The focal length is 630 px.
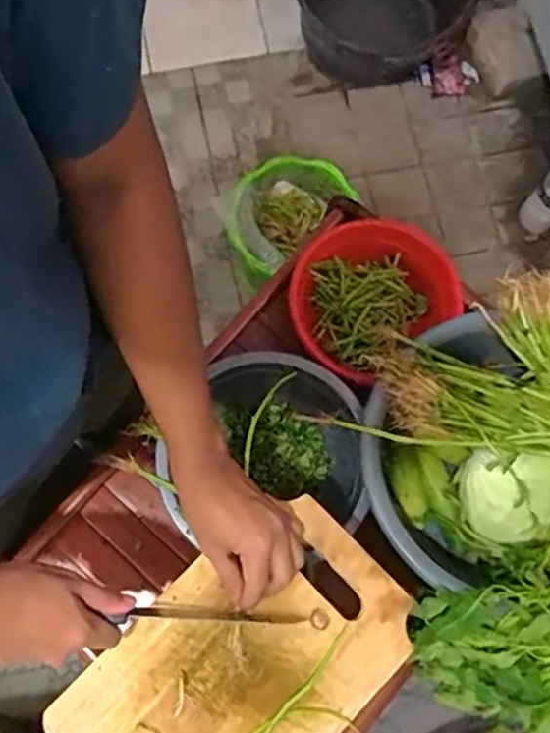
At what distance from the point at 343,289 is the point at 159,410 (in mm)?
374

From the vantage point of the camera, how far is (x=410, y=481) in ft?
2.44

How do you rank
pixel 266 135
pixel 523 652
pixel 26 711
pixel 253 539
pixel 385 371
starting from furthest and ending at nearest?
pixel 266 135, pixel 26 711, pixel 385 371, pixel 523 652, pixel 253 539

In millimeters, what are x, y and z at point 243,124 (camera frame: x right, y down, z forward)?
(-81, -579, 1534)

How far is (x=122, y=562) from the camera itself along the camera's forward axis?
729 mm

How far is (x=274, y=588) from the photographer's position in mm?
517

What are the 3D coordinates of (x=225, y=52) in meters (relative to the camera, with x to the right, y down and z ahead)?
(-0.130, -0.787, 1.607)

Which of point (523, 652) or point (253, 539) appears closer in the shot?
point (253, 539)

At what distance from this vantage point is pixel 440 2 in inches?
62.89

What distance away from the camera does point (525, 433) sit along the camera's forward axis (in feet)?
2.00

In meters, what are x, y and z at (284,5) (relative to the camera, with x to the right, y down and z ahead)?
(0.017, -0.891, 1.601)

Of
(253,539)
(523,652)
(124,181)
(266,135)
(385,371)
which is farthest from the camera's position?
(266,135)

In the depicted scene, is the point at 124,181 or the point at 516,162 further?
the point at 516,162

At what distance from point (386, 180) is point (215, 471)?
4.130 feet

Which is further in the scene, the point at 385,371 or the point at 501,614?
the point at 385,371

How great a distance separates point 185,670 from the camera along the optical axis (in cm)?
51.7

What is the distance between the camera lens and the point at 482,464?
2.237ft

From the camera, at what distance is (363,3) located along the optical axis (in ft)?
5.19

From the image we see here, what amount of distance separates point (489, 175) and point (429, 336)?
39.69 inches

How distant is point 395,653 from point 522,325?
34.7 cm

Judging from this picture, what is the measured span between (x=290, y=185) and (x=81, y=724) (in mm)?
1047

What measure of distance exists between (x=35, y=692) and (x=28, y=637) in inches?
35.82

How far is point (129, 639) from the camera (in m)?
0.52
